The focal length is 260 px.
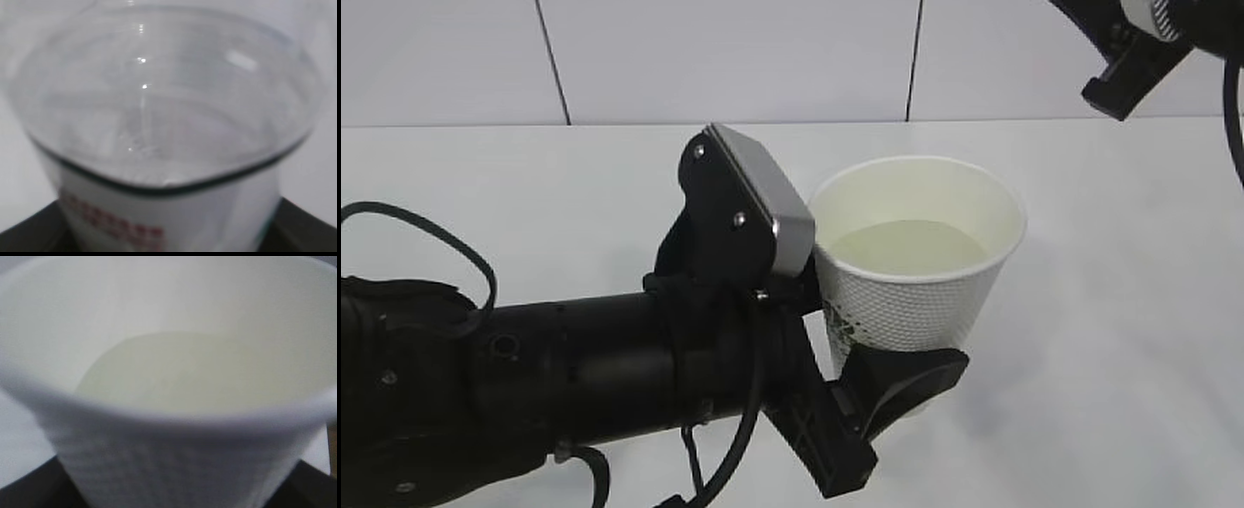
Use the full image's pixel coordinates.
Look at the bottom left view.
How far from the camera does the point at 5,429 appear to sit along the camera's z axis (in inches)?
12.56

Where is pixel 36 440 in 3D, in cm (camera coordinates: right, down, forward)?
(-16.0, 7.8, 31.2)

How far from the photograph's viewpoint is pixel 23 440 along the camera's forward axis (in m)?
0.309

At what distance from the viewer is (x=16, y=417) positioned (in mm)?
337

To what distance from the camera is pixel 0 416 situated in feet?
1.100

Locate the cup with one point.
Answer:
(173, 465)

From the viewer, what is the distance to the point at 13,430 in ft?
1.050

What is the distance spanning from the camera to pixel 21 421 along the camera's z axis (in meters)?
0.334

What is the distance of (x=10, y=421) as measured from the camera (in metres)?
0.330

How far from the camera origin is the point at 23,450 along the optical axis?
298mm

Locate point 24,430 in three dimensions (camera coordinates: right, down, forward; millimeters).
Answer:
(-180, 69, 321)
